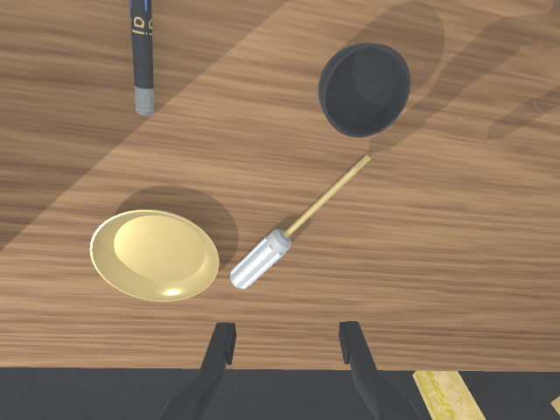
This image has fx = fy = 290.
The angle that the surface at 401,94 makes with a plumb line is 2°.
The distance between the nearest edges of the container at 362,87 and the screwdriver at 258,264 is 1.6 cm.
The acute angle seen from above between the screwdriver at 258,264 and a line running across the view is 49°.
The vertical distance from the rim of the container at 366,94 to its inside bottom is 1.5 cm.
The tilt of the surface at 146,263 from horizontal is 0°.
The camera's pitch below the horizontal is 56°.
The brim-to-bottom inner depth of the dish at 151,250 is 1.0 cm.
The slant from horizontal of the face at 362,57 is 0°.
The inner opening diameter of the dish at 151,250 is 8.2 cm.
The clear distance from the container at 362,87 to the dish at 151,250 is 10.4 cm.
